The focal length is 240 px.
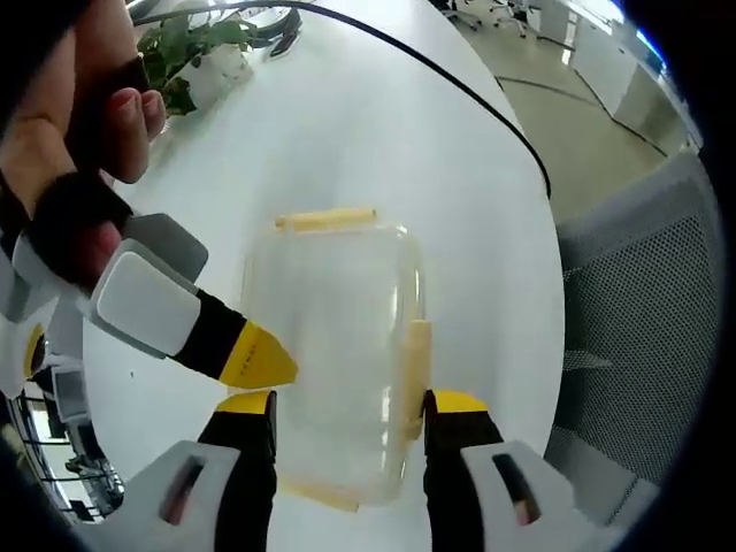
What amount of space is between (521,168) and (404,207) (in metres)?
0.133

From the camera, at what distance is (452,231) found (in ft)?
0.637

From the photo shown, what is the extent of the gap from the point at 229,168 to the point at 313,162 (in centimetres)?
14.5

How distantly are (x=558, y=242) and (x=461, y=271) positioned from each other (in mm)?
106

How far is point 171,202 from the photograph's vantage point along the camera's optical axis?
1.054 ft

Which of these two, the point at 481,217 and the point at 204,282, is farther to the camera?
the point at 204,282

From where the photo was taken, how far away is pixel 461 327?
17.8cm

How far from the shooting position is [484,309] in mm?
175

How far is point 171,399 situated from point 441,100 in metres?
0.543

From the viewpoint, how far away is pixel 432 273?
0.629ft

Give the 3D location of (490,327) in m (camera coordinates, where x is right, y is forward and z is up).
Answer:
(0.102, 0.172, -0.038)

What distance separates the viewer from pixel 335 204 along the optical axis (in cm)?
22.8

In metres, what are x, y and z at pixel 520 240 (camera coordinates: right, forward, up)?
(0.138, 0.177, 0.033)

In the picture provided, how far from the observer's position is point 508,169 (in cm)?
19.0

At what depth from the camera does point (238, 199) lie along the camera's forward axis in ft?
0.872

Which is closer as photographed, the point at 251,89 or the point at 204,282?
the point at 204,282

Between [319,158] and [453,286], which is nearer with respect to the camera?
[453,286]

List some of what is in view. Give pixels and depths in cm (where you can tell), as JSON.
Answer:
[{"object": "clear plastic food container", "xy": [339, 346]}, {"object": "grey mesh chair", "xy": [644, 334]}, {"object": "potted plant", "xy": [201, 58]}, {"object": "black cable", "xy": [459, 83]}, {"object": "white table", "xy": [380, 138], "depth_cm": 23.2}]
